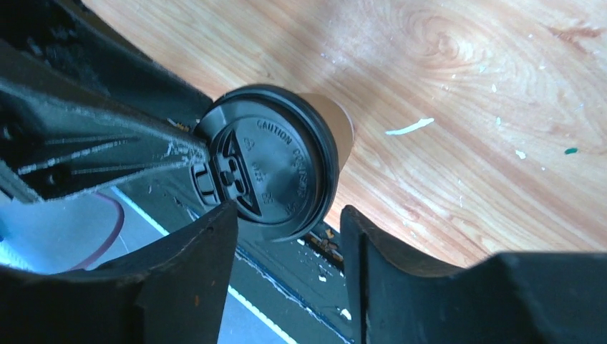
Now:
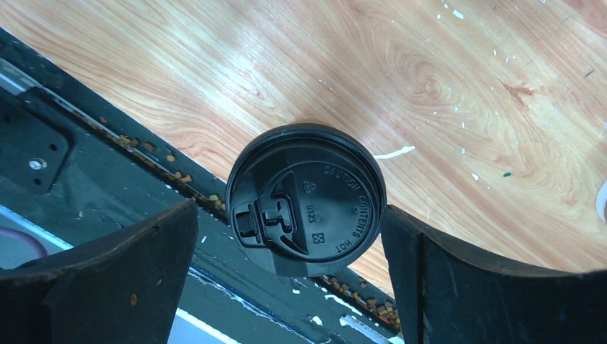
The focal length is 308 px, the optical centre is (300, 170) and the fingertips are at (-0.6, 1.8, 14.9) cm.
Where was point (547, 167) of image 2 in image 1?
out of view
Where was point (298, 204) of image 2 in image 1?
[245, 162]
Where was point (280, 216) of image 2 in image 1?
[234, 175]
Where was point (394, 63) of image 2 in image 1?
[397, 24]
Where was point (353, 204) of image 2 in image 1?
[293, 161]
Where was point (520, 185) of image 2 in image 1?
[595, 165]
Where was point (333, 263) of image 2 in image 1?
[283, 225]
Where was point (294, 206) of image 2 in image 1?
[244, 166]
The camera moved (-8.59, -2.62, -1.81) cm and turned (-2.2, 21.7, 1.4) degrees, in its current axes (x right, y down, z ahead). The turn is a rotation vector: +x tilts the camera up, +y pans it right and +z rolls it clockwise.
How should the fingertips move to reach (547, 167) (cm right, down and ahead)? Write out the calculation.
Same point in image 1: out of view, so can't triangulate
Depth by eye ≈ 24.7 cm
Right of the camera ≈ 20.1 cm
Down from the camera ≈ -0.2 cm
From the fingertips = (right, down, depth) − fingertips = (20.1, -0.2, 24.7) − (-0.6, 1.8, 14.9) = (20.7, -2.0, 9.8) cm
If I closed now, would that point be between the fingertips? no
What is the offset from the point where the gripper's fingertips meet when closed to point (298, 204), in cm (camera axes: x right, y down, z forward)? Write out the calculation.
Same point in image 1: (245, 162)
Lens distortion: small
With the camera's turn undone = (245, 162) rotated by (2.2, -21.7, -1.4) degrees = (108, 151)
Shift in x = 108 − 298 = -190 px
Pixels from centre = 108 − 300 = -192 px
Depth = (focal length × move right − pixels from centre × move ahead) ÷ shift = (308 × (-8.59) − (-192) × (-1.81)) ÷ (-190) = (-2645.72 − 347.52) ÷ (-190) = -2993.24 ÷ (-190) = 15.8 cm
Right of the camera = (x − centre x) × depth ÷ focal length = (298 − 300) × 15.8 ÷ 308 = -0.1 cm
Down from the camera = (y − centre y) × depth ÷ focal length = (204 − 170) × 15.8 ÷ 308 = 1.7 cm
From the fingertips = (right, down, depth) − fingertips = (-0.1, 1.7, 15.8) − (-0.6, 1.8, 14.9) = (0.5, -0.1, 0.9) cm
If I closed now, would that point be between the fingertips? maybe
